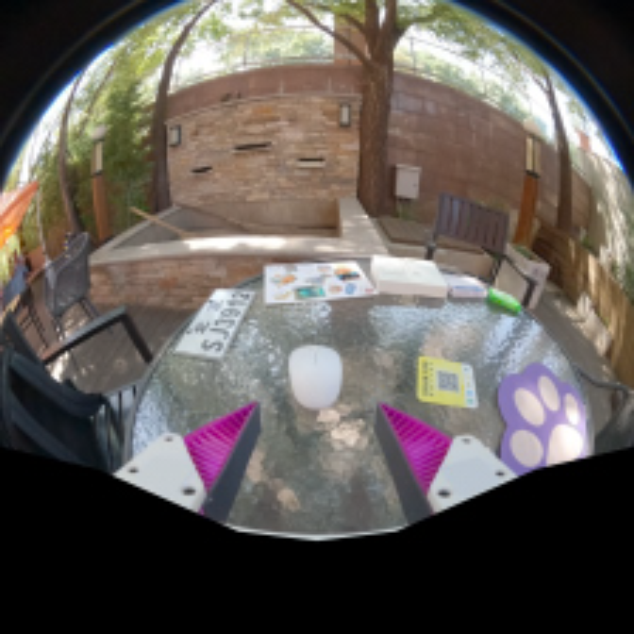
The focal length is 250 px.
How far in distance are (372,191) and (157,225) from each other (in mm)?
2651

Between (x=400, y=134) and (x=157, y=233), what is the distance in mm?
3372

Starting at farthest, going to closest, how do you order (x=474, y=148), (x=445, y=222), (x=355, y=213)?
(x=474, y=148) → (x=355, y=213) → (x=445, y=222)

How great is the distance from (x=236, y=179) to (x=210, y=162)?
0.47 meters

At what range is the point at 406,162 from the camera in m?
2.75

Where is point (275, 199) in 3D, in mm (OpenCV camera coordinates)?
(-547, -1537, 2991)

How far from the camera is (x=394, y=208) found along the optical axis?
3141mm

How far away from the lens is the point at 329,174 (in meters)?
2.78

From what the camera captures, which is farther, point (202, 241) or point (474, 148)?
point (474, 148)

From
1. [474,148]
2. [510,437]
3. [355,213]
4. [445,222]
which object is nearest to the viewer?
[510,437]

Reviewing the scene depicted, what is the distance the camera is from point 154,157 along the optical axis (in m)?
2.30

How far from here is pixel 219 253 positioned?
59.54 inches

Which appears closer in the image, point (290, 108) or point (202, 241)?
point (202, 241)

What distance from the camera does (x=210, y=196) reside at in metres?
2.92

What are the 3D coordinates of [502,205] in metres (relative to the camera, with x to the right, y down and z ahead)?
(3.041, -1.823, 2.872)

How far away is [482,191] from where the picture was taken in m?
2.82

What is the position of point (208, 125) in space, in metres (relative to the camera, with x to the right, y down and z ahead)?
(-1.454, -2.526, 2.280)

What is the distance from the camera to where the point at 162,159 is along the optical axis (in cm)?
243.9

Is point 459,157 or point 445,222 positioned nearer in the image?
point 445,222

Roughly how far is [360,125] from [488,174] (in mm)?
2158

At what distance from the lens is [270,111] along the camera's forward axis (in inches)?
88.20

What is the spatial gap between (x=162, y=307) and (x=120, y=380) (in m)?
0.74

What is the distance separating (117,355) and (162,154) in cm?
293.3
